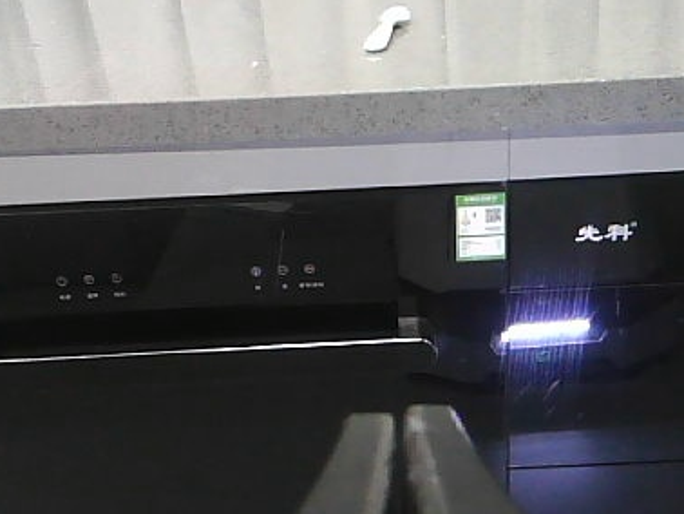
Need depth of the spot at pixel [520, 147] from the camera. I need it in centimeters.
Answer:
I'd say 75.3cm.
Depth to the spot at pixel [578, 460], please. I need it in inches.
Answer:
The camera is 35.2in from the spot at pixel [578, 460].
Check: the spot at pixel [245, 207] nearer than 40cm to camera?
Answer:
Nope
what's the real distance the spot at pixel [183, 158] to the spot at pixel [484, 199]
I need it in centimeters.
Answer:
Just about 25.9cm.
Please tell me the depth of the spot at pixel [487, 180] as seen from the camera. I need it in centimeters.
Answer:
Somewhere near 76.9cm.
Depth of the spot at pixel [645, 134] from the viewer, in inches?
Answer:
Looks like 29.2in.
